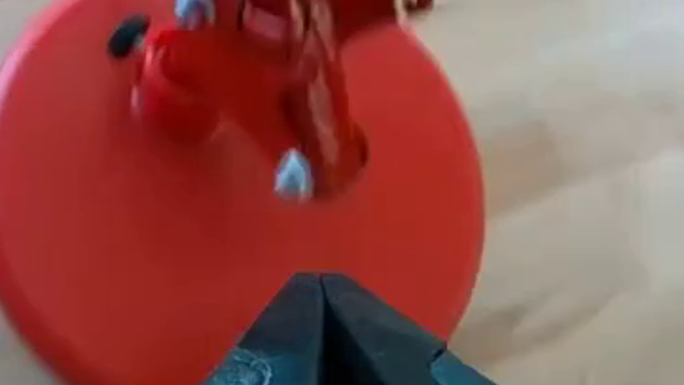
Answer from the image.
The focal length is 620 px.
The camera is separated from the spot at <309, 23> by 122 millimetres.
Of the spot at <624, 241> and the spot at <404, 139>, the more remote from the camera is the spot at <624, 241>.
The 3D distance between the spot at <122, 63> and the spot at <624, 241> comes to 184 millimetres.
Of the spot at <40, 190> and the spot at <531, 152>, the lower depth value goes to the spot at <40, 190>.
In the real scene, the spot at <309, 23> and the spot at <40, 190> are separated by 79 millimetres, point to point.
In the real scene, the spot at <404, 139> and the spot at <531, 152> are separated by 65 millimetres, point to point.
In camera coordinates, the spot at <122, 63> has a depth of 160 millimetres.
